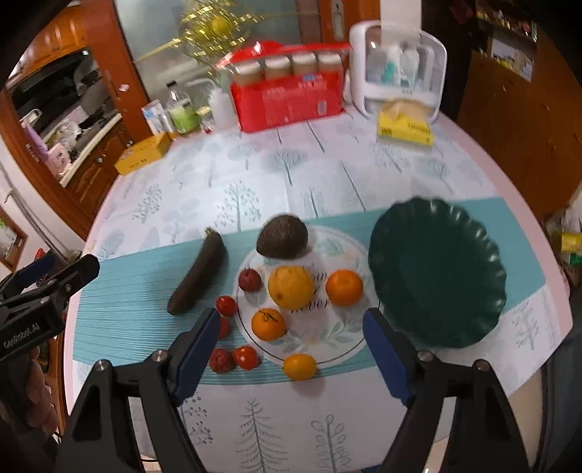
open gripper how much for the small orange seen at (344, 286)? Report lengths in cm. 4.4 centimeters.
